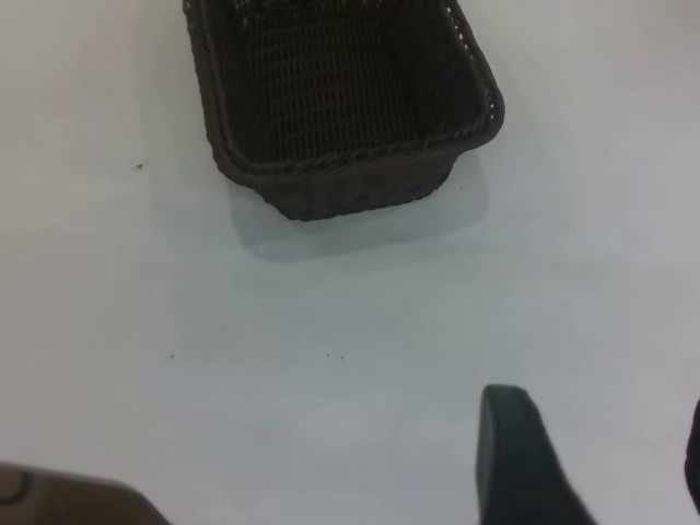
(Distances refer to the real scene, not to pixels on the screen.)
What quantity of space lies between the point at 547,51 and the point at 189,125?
331mm

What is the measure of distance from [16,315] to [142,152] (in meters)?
0.163

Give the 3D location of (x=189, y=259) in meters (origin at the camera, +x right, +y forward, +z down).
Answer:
(-0.116, 0.499, -0.006)

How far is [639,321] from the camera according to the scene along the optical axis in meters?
0.477

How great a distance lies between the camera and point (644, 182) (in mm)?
540

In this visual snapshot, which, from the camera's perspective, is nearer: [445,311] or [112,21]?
[445,311]

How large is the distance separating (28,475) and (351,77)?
39.4 cm

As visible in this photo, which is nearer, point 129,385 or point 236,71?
point 129,385

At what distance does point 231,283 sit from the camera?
489 millimetres

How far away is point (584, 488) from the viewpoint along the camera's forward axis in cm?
41.8

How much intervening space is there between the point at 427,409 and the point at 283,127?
26.0 centimetres

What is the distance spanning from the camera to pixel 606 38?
0.627 metres

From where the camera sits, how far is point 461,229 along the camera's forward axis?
20.32 inches

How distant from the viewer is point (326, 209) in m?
0.496

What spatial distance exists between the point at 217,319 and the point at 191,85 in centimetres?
23.3

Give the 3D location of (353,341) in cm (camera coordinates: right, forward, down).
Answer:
(0.7, 46.7, 5.2)

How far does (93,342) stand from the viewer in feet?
1.524

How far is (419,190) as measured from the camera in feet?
1.656

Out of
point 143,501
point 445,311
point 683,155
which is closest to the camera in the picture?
point 143,501

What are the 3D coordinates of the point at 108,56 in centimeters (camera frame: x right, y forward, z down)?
(-21.2, 60.7, -19.2)

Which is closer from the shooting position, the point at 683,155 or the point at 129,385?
the point at 129,385

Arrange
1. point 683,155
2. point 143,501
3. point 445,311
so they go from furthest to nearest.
point 683,155
point 445,311
point 143,501

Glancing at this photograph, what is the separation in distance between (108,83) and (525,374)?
427mm
